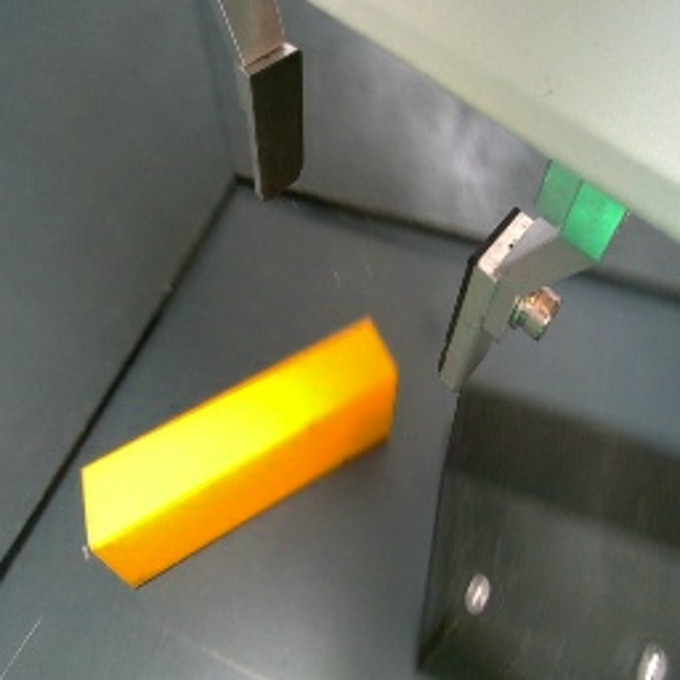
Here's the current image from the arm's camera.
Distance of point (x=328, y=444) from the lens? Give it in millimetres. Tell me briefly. The distance from the camera to point (x=328, y=444) is 217 mm.
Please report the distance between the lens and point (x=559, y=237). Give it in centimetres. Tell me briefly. Point (x=559, y=237) lies at roughly 9.6 cm from the camera.
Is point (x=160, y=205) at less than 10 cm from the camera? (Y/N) N
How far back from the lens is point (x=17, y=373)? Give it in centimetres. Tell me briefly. The distance between the lens and point (x=17, y=373) is 22.6 cm.
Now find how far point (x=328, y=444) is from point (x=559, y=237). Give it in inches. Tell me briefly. The actual distance between point (x=559, y=237) and point (x=328, y=444) is close to 5.7 in.
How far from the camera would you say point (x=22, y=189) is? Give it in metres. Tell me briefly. The camera is separated from point (x=22, y=189) by 0.240 m.
